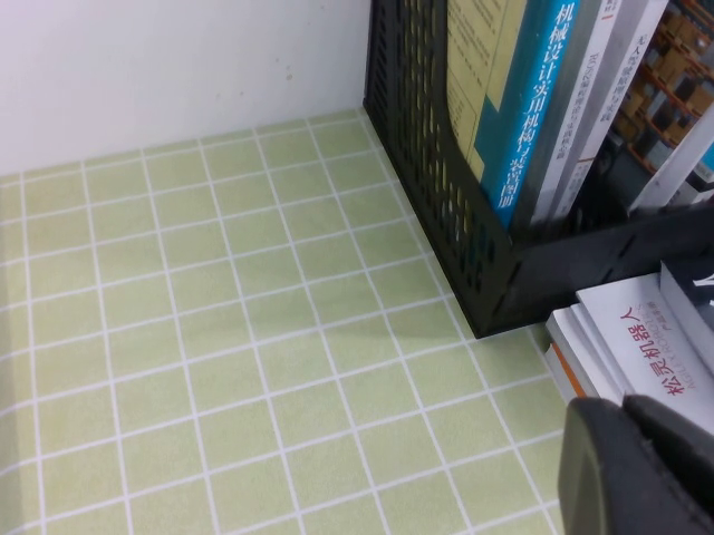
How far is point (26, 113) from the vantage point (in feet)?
1.770

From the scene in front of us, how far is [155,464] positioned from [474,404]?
0.215m

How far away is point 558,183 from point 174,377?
0.294 m

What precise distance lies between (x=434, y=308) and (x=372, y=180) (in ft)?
0.467

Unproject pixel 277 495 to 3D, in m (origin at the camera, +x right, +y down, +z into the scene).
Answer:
(-0.051, 0.138, 0.427)

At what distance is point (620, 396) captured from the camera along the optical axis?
431 millimetres

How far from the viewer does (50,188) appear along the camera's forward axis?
1.876ft

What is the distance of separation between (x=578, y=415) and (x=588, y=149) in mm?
363

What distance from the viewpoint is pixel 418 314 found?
1.682 ft

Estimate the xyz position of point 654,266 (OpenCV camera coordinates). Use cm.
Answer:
(21.0, -0.6, 48.6)

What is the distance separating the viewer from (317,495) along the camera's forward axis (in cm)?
42.8

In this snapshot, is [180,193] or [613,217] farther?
[180,193]

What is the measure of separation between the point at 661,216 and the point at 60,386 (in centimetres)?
40.9

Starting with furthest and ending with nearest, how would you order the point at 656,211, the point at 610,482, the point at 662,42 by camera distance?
1. the point at 656,211
2. the point at 662,42
3. the point at 610,482

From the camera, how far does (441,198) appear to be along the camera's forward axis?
1.702ft

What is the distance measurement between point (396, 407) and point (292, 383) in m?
0.074

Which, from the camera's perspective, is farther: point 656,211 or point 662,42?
point 656,211

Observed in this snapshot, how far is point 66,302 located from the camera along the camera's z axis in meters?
0.505

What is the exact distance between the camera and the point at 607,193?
463mm

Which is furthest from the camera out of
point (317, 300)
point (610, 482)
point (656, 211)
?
point (317, 300)

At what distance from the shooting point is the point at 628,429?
0.099 m

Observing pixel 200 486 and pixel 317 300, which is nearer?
pixel 200 486

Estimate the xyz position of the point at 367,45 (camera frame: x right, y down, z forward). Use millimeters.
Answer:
(8, -203, 601)
